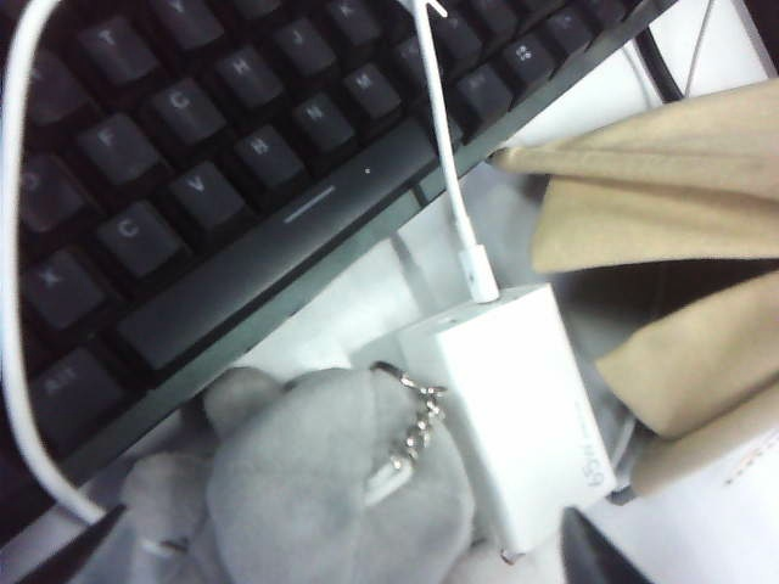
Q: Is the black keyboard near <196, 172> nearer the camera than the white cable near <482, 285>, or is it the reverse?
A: black keyboard
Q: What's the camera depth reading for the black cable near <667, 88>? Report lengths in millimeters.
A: 259
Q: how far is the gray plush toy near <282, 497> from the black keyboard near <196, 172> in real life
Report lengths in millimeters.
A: 78
